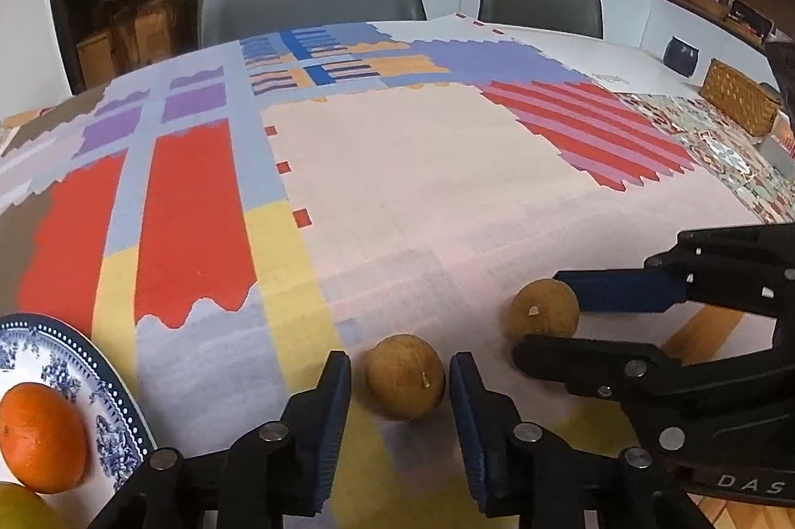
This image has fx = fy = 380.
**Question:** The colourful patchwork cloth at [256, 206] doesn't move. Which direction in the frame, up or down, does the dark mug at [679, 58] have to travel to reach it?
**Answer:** down

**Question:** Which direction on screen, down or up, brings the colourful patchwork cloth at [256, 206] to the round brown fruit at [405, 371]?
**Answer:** down

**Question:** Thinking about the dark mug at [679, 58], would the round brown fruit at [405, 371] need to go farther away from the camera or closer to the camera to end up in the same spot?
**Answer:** farther

